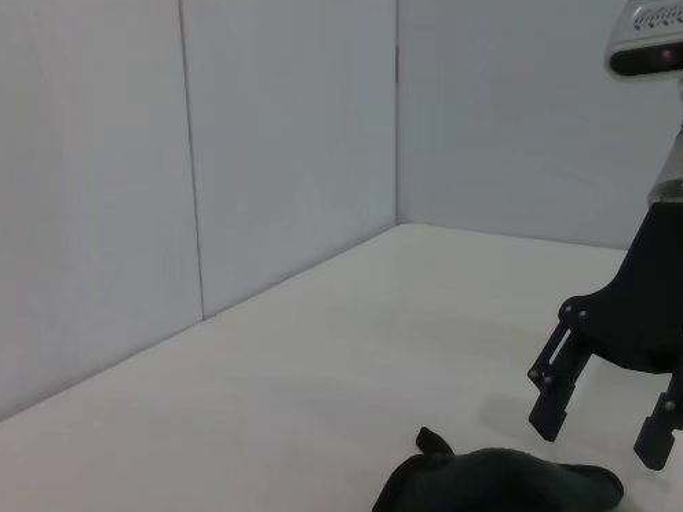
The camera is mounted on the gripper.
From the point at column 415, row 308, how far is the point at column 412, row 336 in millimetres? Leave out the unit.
64
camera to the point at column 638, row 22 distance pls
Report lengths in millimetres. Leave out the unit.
453
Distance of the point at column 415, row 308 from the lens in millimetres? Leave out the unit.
780
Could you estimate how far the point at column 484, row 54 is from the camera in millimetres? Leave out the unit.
947
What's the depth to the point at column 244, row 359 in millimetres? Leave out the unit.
674
